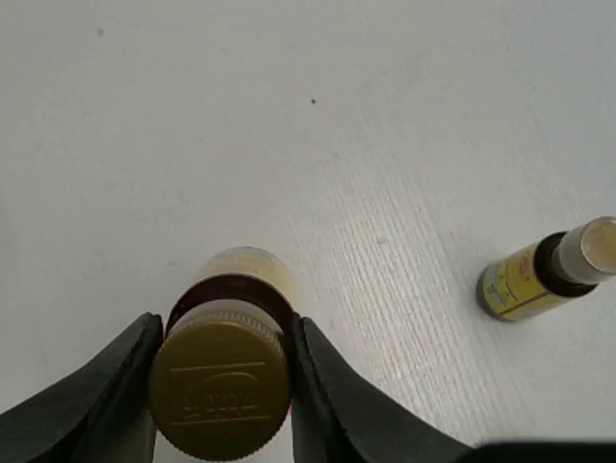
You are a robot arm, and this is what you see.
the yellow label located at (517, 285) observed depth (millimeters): 376
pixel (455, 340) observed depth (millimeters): 440
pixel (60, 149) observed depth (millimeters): 472
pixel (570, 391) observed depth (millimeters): 433
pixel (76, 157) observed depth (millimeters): 470
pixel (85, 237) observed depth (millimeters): 456
